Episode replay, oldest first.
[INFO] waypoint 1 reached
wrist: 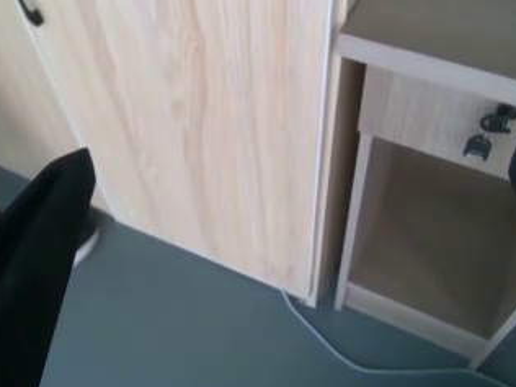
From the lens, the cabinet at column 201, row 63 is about 58.1 centimetres away.
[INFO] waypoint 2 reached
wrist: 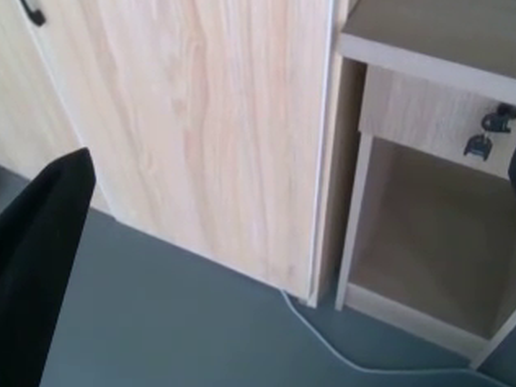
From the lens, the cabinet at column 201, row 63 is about 58.3 centimetres away.
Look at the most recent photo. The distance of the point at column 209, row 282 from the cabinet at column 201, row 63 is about 58.6 centimetres.
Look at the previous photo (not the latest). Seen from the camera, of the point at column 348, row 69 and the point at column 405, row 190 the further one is the point at column 405, row 190.
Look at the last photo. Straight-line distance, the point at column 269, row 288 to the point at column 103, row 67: 56.8 centimetres.
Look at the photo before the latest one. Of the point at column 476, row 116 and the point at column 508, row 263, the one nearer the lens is the point at column 476, row 116.
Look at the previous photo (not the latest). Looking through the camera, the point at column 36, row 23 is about 63.6 centimetres away.
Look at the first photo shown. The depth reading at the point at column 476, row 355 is 90.9 centimetres.
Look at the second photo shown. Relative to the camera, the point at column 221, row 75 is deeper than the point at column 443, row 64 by 13.0 centimetres.
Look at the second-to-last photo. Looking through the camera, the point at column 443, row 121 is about 50.8 centimetres away.
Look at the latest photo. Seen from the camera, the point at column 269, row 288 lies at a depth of 106.0 centimetres.
